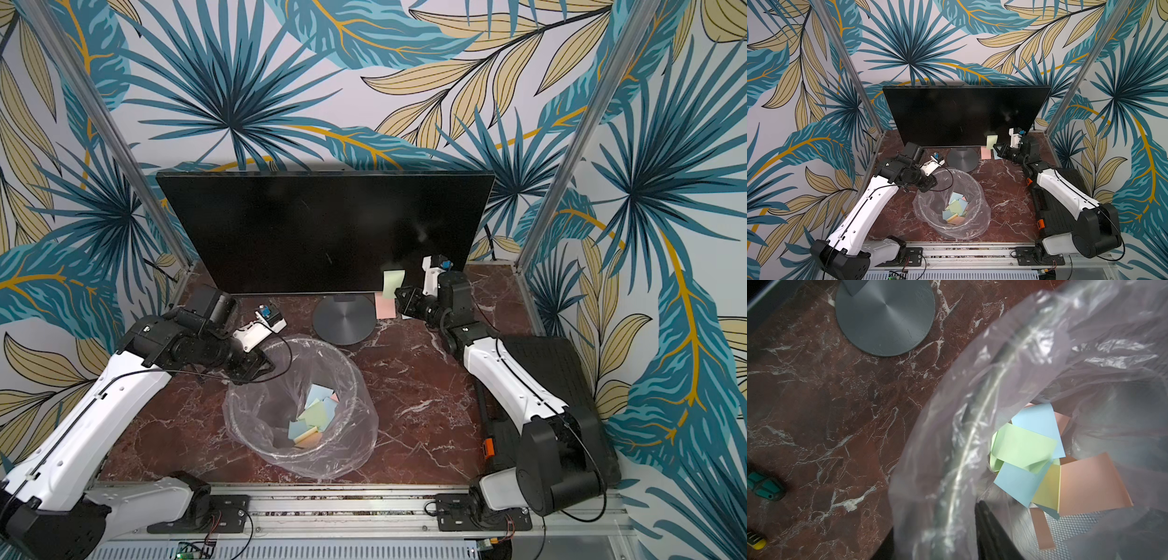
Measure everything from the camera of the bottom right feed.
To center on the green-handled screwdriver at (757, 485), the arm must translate left.
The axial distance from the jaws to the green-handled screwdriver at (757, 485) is 13.0 centimetres.
